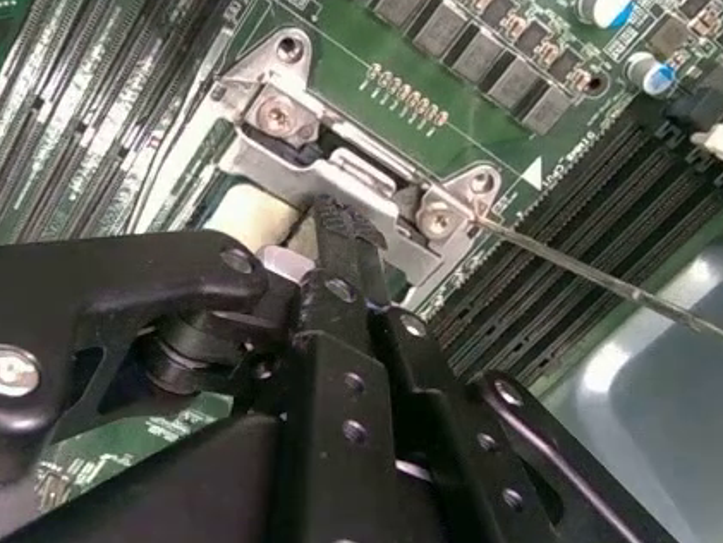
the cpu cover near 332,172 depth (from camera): 15.5 cm
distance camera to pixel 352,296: 12.6 cm
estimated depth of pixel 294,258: 13.6 cm
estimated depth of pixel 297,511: 6.6 cm
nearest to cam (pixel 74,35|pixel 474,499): Pixel 474,499
